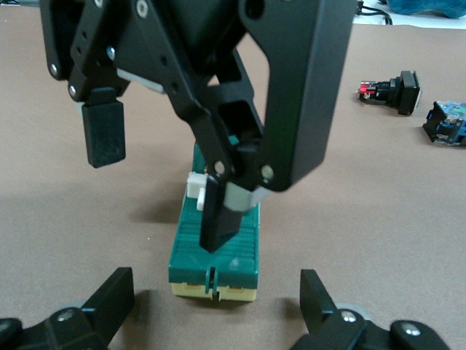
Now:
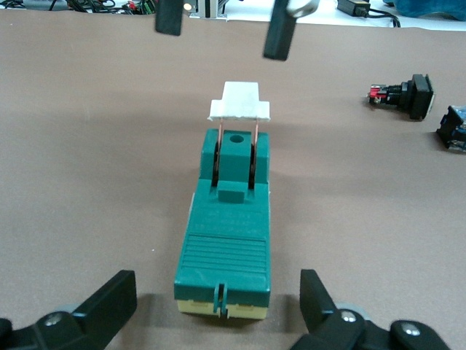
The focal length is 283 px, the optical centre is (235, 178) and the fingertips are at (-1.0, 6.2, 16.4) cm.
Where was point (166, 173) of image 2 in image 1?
[160, 166]
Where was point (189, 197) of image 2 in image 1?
[183, 188]
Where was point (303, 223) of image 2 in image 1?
[293, 213]
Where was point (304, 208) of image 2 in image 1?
[294, 199]
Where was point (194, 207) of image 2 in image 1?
[186, 198]
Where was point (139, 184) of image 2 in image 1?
[135, 178]
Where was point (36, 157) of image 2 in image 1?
[33, 152]
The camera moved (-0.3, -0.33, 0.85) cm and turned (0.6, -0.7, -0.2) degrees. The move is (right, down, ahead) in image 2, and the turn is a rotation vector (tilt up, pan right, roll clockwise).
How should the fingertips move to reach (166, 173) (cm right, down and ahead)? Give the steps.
Same point in image 1: (160, 166)
Lens distortion: small
Without the rotation = (160, 166) rotated by (-0.6, 0.7, 0.2) degrees = (164, 169)
Parallax in y = 169 - 173 = -4 px, too small to triangulate
Depth ≈ 22.2 cm
Right of the camera = (x - centre x) × depth / focal length = (166 - 235) × 22.2 / 283 = -5.4 cm
Down from the camera = (y - centre y) × depth / focal length = (173 - 178) × 22.2 / 283 = -0.4 cm
Offset = (right, down, depth) - fingertips = (-5.4, -0.4, 22.2) - (-1.0, 6.2, 16.4) = (-4.4, -6.6, 5.8) cm
Is that point where the fingertips would close? no
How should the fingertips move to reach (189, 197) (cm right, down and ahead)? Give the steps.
Same point in image 1: (183, 188)
Lens distortion: small
Without the rotation = (183, 188) rotated by (-0.6, 0.7, 0.2) degrees = (187, 191)
Parallax in y = 191 - 197 = -6 px, too small to triangulate
Depth ≈ 20.3 cm
Right of the camera = (x - centre x) × depth / focal length = (189 - 235) × 20.3 / 283 = -3.3 cm
Down from the camera = (y - centre y) × depth / focal length = (197 - 178) × 20.3 / 283 = 1.4 cm
Offset = (right, down, depth) - fingertips = (-3.3, 1.4, 20.3) - (-1.0, 6.2, 16.4) = (-2.3, -4.8, 3.9) cm
Is that point where the fingertips would close? no
